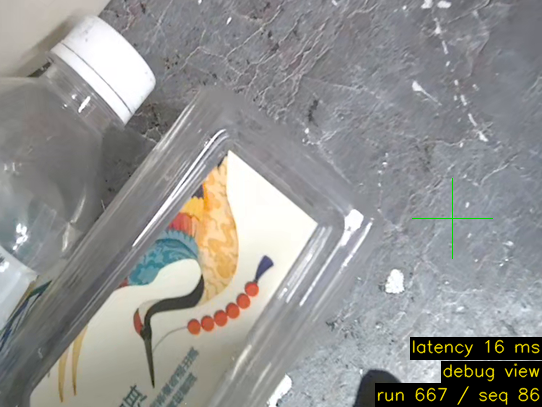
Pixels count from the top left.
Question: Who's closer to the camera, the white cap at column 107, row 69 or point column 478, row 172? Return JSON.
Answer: {"estimate": "white cap at column 107, row 69"}

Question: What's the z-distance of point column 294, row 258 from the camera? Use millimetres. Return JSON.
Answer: {"estimate_mm": 119}

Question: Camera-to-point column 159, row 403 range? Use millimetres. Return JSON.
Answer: {"estimate_mm": 111}

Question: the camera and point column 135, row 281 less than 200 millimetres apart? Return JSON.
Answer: {"estimate": true}

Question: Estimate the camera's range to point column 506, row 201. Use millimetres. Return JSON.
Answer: {"estimate_mm": 196}

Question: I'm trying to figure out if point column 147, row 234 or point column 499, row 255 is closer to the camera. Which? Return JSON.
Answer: {"estimate": "point column 147, row 234"}

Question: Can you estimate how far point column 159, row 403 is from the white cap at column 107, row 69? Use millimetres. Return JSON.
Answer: {"estimate_mm": 79}

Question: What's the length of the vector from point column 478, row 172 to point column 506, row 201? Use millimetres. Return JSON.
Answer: {"estimate_mm": 12}

